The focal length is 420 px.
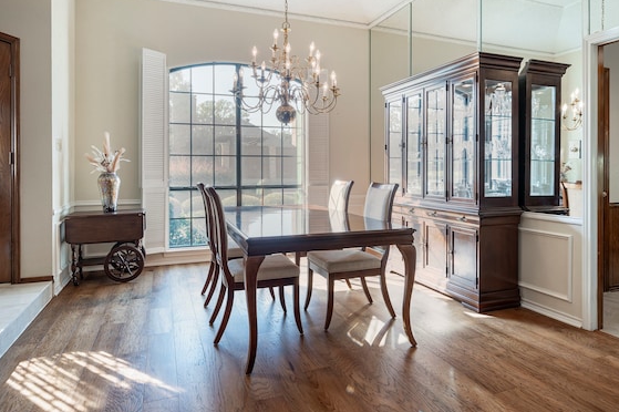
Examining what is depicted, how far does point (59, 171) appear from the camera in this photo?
4220 mm

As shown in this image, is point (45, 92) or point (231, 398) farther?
point (45, 92)

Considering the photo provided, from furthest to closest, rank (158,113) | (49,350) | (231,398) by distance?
1. (158,113)
2. (49,350)
3. (231,398)

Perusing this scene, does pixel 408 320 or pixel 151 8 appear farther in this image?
pixel 151 8

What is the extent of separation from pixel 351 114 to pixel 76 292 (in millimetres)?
3982

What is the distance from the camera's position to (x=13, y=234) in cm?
387

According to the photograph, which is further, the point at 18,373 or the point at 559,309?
the point at 559,309

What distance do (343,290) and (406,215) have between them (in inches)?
42.4

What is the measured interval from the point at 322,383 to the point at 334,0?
4.63 meters

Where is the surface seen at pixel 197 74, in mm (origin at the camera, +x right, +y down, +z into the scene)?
(-1428, -1683, 5428)

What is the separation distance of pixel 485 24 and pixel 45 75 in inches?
158

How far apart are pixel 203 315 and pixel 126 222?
1.54 meters

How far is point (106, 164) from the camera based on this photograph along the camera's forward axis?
4.44 metres

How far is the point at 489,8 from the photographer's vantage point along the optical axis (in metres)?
3.71

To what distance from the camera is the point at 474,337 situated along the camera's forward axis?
2.95 m

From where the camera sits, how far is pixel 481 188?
136 inches

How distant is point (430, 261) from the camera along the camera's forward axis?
13.7ft

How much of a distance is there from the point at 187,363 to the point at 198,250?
2916 millimetres

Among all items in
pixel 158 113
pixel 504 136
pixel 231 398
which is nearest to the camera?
pixel 231 398

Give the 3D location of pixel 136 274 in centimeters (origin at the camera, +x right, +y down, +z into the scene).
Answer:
(-181, 71, 454)

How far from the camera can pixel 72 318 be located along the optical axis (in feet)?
11.3

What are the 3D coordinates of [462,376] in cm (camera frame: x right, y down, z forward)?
(87, 96, 239)

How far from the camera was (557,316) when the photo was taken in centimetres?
329
